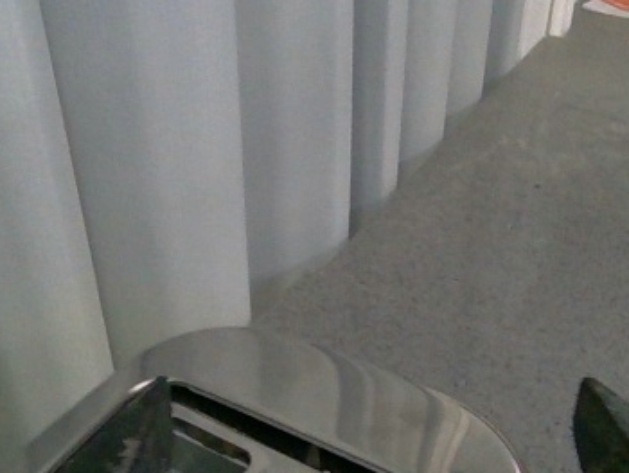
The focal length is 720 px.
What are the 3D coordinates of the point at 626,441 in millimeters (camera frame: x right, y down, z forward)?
(37, 25, 86)

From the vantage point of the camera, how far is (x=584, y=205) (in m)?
0.652

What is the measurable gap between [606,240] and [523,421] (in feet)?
0.742

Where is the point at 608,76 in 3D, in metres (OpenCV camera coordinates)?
(0.371, -0.202, 0.906)

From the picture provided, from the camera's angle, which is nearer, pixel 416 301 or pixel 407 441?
pixel 407 441

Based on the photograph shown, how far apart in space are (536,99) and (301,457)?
71.2cm

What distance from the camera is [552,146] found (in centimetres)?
74.9

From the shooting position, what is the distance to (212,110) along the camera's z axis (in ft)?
1.407

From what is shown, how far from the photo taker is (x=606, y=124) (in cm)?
79.0

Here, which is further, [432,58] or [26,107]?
[432,58]

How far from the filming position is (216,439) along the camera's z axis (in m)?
0.243

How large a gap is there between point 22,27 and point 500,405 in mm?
349

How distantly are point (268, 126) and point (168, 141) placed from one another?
127 mm

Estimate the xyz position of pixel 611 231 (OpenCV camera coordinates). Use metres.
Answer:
(0.255, -0.005, 0.617)

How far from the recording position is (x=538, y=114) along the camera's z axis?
81.8cm

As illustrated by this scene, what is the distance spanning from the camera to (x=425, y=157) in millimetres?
760

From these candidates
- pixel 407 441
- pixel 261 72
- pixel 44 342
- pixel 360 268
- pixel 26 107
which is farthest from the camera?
pixel 360 268

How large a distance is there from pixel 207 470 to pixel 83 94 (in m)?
0.250

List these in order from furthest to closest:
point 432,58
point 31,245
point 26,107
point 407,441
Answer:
point 432,58 > point 31,245 > point 26,107 > point 407,441

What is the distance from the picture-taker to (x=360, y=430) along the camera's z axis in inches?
9.52

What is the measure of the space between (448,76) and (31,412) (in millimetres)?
530

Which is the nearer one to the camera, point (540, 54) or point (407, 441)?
point (407, 441)

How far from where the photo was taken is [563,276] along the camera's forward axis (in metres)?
0.566
